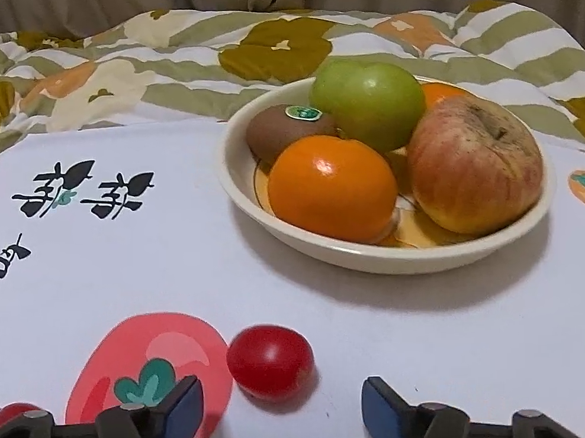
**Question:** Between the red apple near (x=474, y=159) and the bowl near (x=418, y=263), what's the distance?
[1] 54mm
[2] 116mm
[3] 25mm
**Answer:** [1] 54mm

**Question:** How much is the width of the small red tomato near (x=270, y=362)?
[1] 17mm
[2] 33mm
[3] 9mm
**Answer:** [2] 33mm

